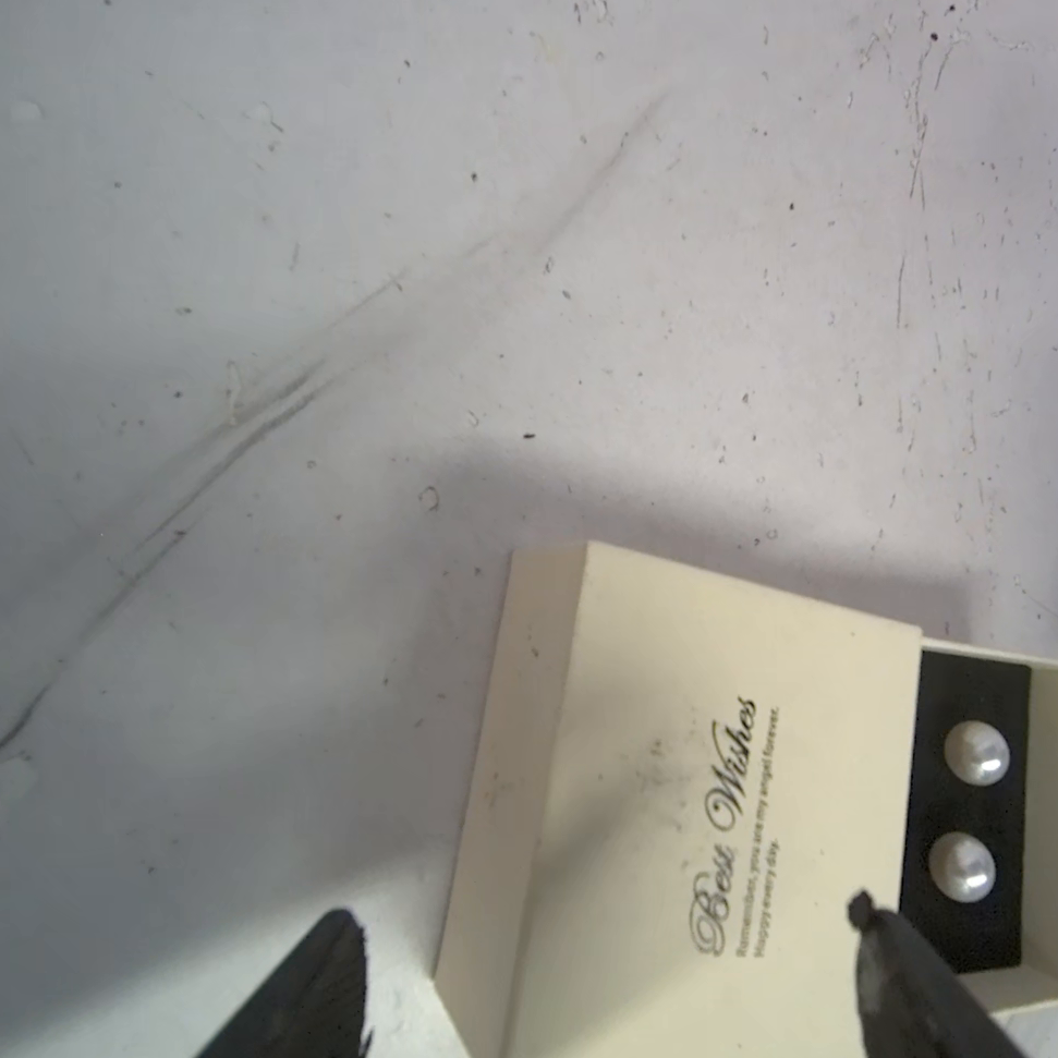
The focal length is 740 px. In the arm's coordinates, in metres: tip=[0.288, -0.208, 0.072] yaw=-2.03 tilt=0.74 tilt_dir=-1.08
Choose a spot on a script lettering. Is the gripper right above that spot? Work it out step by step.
Script lettering: at (729, 819)
Going straight down, the gripper lands at: (562, 900)
Offset right in the image ≈ 0.032 m
Offset up in the image ≈ 0.008 m
Image right, in the arm's axes = (cos(yaw), sin(yaw)) = (cos(-2.03), sin(-2.03)) = (-0.443, -0.896)
Image up, in the arm's axes = (-sin(yaw), cos(yaw)) = (0.896, -0.443)
Move = offset right × image right + offset up × image up = 0.032 × (-0.443, -0.896) + 0.008 × (0.896, -0.443) = (-0.007, -0.032) m
New position = tip + move = (0.288, -0.208) + (-0.007, -0.032) = (0.281, -0.240) m
Length of the move = √((-0.007)² + (-0.032)²) = 0.033 m
Lined up (within 0.02 m)? 0.033 ≥ 0.02, so no
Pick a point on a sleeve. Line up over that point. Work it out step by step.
Sleeve: at (609, 708)
Going straight down, the gripper lands at: (562, 900)
Offset right in the image ≈ 0.008 m
Offset up in the image ≈ 0.027 m
Image right, in the arm's axes = (cos(yaw), sin(yaw)) = (cos(-2.03), sin(-2.03)) = (-0.443, -0.896)
Image up, in the arm's axes = (-sin(yaw), cos(yaw)) = (0.896, -0.443)
Move = offset right × image right + offset up × image up = 0.008 × (-0.443, -0.896) + 0.027 × (0.896, -0.443) = (0.021, -0.019) m
New position = tip + move = (0.288, -0.208) + (0.021, -0.019) = (0.309, -0.227) m
Length of the move = √(0.021² + (-0.019)²) = 0.028 m
Already lined up (within 0.02 m)? 0.028 ≥ 0.02, so no
